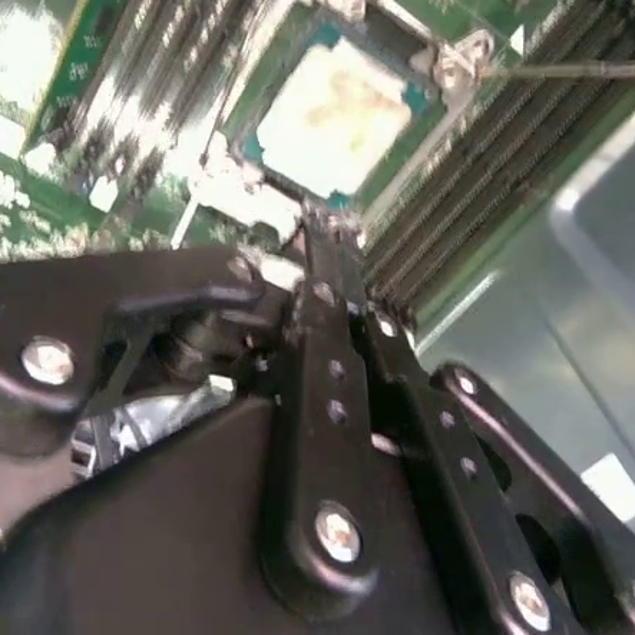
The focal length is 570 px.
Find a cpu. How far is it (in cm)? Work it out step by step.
Location: (333, 108)
Opposite edges: (293, 178), (375, 64)
Size in the image = sqrt((375 - 293)**2 + (178 - 64)**2) = 140 px
Actual size ~ 4.8 cm
Depth = focal length * actual size / size in the image = 570 * 4.8 / 140 = 19.5 cm
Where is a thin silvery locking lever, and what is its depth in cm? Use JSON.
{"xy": [569, 72], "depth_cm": 19.4}
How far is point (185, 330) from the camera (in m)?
0.108
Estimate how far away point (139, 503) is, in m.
0.061
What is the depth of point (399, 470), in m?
0.088
